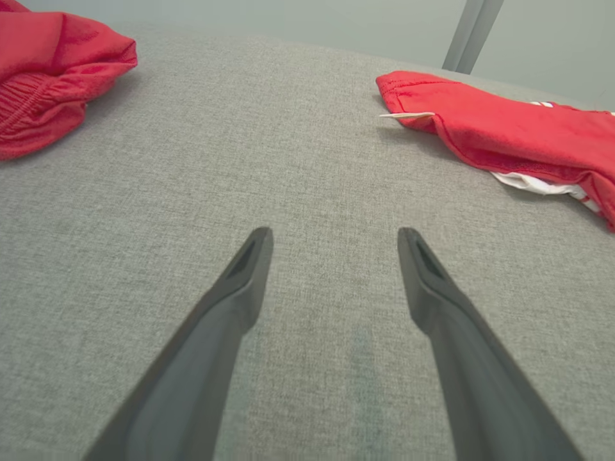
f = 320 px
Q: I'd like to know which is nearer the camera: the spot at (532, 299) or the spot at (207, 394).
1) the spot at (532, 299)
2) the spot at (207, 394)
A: 2)
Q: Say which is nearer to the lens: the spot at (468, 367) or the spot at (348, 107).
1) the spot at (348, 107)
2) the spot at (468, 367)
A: 2)
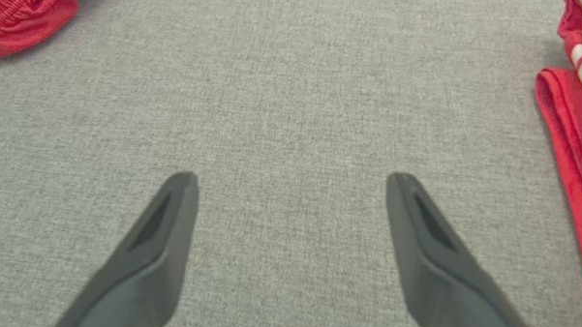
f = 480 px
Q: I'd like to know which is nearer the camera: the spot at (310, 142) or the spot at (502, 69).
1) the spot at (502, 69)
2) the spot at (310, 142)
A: 2)
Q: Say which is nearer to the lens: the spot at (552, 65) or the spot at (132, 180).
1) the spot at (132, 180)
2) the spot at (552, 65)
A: 1)
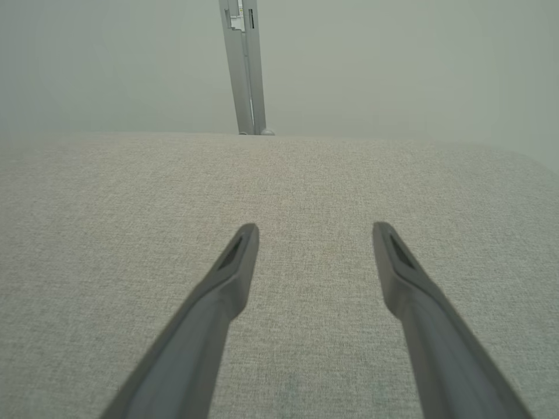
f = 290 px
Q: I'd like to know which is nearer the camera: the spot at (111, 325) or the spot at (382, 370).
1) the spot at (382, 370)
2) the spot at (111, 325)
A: 1)
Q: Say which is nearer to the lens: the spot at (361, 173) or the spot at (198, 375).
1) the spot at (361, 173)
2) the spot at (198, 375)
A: 2)
